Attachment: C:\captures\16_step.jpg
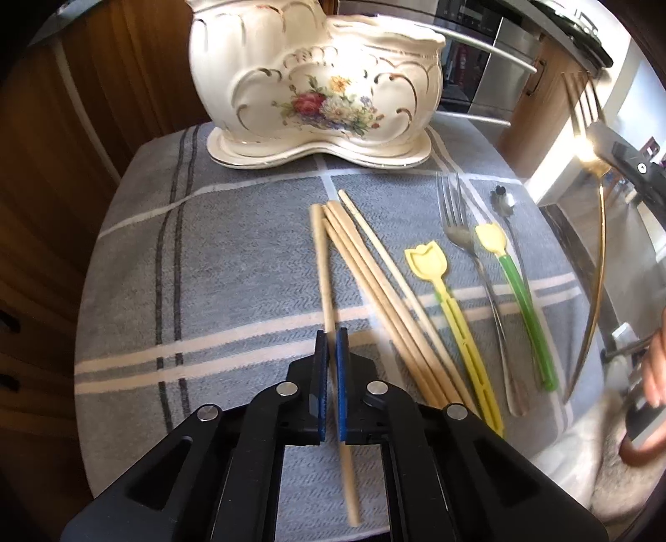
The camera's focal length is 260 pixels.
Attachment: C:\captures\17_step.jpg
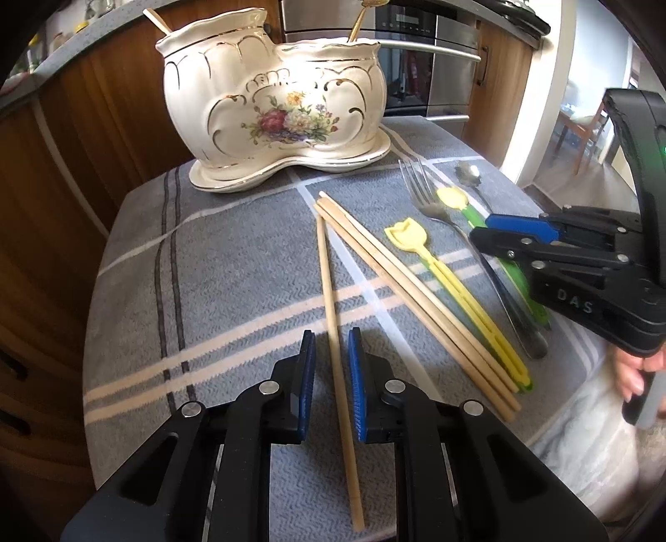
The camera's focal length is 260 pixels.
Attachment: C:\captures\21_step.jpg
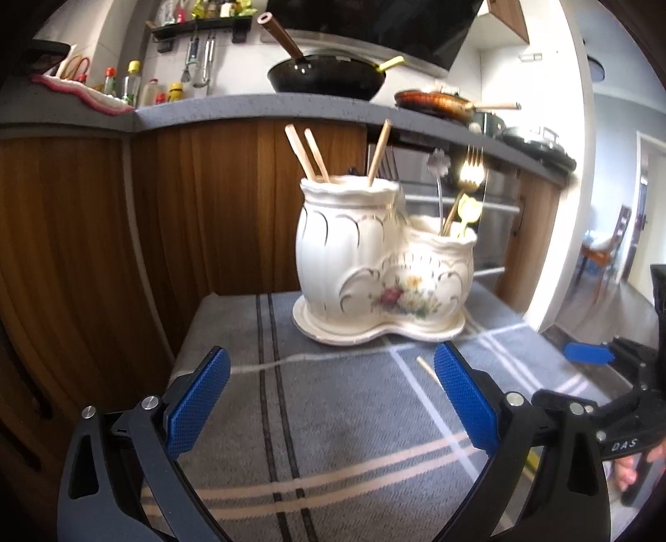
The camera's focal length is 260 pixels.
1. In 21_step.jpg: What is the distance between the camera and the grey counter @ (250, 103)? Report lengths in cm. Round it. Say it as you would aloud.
Thirty-four centimetres
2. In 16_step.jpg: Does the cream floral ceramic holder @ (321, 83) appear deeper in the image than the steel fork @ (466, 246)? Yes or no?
No
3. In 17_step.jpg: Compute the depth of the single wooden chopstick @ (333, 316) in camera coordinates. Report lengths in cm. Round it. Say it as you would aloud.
Fourteen centimetres
